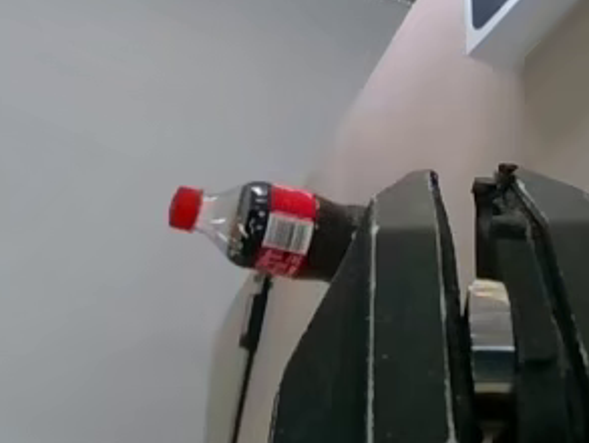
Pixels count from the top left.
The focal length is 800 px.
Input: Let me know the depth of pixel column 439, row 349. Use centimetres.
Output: 6
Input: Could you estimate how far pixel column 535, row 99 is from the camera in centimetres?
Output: 41
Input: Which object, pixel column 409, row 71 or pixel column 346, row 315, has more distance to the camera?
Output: pixel column 409, row 71
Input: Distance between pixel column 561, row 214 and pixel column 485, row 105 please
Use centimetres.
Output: 41
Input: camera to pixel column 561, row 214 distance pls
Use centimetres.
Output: 8
